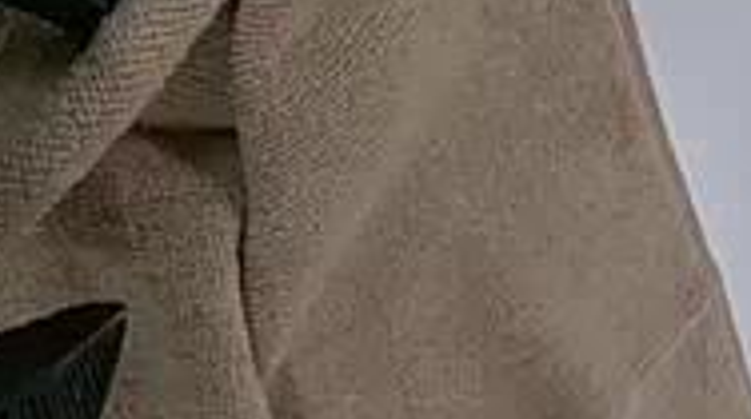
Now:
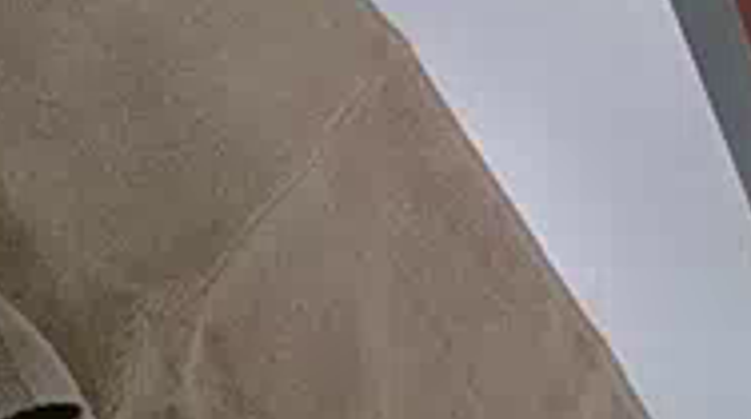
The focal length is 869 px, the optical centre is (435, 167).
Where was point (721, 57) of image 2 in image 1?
out of view
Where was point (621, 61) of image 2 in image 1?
out of view
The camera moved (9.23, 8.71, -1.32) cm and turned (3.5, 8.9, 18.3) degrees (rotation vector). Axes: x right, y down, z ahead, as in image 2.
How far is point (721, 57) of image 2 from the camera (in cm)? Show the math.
Same point in image 1: out of view, so can't triangulate
Depth by eye ~ 211.2 cm
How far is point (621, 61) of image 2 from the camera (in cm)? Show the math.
Same point in image 1: out of view, so can't triangulate
Depth by eye ~ 49.3 cm
